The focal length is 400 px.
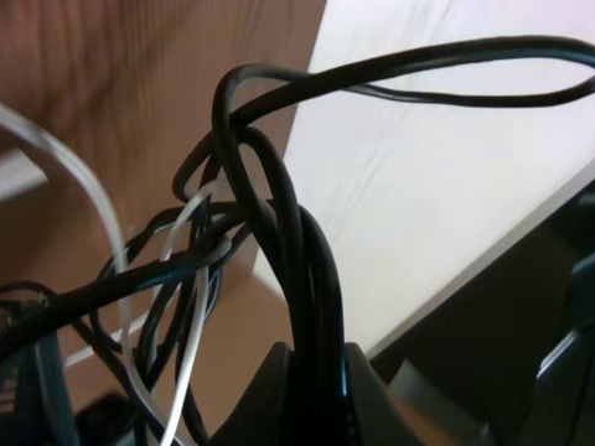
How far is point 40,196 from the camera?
347mm

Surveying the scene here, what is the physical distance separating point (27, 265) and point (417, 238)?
50.6 centimetres

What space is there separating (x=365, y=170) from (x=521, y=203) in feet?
0.738

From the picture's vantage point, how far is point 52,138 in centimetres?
31.7

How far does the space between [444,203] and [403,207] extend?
69 millimetres

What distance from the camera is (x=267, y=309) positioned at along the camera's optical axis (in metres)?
1.044

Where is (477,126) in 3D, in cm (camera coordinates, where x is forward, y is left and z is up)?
(46.0, -21.1, 11.3)

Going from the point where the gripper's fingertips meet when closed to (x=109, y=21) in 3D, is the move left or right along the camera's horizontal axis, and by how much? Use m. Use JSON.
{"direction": "left", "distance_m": 0.136}

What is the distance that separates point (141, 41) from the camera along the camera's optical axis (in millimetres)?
322

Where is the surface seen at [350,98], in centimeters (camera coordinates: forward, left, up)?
(55.2, -7.3, 17.2)

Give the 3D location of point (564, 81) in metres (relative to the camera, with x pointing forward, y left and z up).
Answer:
(0.377, -0.261, 0.139)

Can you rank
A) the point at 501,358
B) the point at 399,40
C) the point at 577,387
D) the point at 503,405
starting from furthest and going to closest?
the point at 577,387 > the point at 501,358 > the point at 503,405 > the point at 399,40

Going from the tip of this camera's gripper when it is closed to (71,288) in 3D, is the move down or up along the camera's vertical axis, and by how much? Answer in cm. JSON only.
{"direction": "down", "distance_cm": 4.1}

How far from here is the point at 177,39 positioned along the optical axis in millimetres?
347

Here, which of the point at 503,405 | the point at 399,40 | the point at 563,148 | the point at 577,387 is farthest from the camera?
the point at 577,387

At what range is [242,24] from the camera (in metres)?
0.399

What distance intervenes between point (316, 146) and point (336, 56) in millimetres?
157

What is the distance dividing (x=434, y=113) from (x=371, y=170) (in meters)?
0.144

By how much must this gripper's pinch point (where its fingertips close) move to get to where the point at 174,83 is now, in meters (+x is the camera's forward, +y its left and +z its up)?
(0.286, 0.119, 0.164)

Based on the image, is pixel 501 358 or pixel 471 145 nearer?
pixel 471 145

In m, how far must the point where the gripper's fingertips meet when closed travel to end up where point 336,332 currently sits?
0.016

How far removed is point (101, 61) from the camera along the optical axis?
1.003ft

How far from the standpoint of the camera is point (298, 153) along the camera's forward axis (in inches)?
27.01

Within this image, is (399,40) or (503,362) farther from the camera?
(503,362)

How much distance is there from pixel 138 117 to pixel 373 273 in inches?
20.32

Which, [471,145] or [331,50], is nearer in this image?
[471,145]

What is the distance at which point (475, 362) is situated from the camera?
104.4 centimetres
